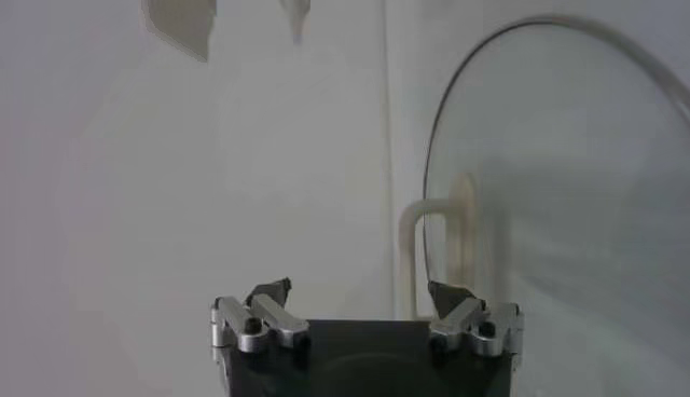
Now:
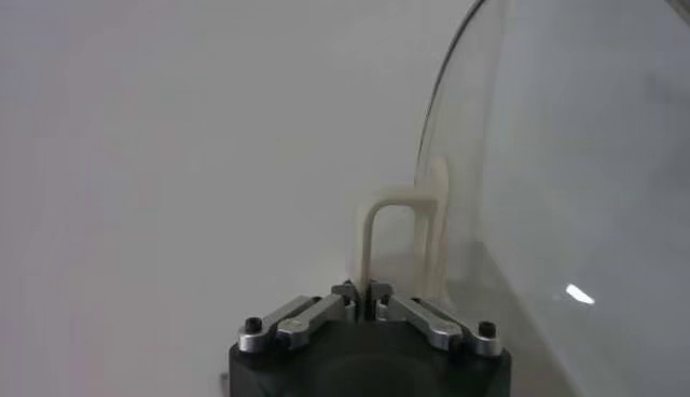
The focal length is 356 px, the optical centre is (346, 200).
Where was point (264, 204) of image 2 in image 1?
[167, 334]
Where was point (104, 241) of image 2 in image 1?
out of view
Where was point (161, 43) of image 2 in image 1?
[59, 180]
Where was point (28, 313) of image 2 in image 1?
out of view
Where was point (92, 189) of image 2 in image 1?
out of view
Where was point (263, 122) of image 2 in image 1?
[166, 249]
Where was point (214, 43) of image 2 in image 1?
[114, 178]
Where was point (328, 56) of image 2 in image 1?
[229, 186]
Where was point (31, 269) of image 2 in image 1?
out of view
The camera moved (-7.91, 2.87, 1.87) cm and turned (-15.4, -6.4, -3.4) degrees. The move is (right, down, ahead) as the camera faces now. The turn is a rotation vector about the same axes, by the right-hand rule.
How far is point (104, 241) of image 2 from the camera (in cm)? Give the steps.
Same point in image 1: out of view, so can't triangulate
Depth ~ 56.5 cm
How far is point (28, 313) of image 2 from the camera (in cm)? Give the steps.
Same point in image 1: out of view, so can't triangulate
Depth ~ 60.0 cm
